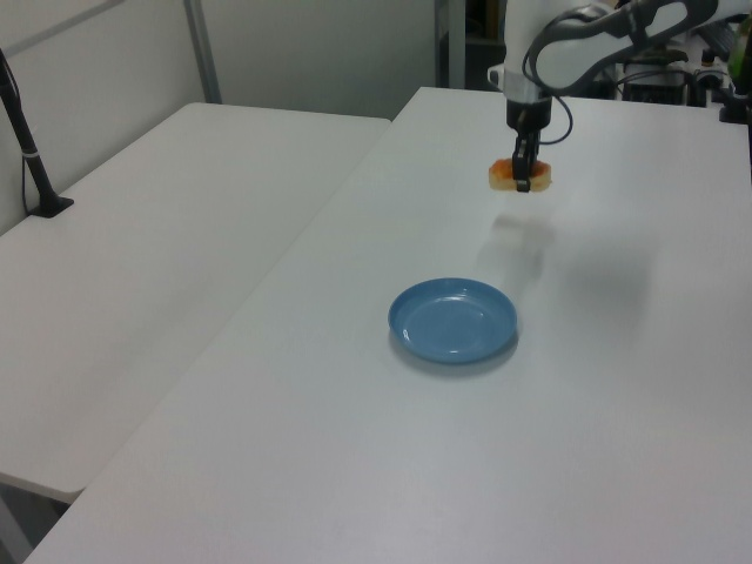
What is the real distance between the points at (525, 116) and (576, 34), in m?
0.213
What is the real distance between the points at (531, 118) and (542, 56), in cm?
17.8
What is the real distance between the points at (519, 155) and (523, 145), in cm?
2.4
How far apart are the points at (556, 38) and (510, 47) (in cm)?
13.3
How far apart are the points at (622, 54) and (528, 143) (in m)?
0.263
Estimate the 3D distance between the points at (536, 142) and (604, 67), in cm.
24.5
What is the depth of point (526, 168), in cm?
122.8
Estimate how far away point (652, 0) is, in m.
0.933
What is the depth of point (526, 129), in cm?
120.7
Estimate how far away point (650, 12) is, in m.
0.937
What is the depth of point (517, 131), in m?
1.215
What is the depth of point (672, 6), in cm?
92.3
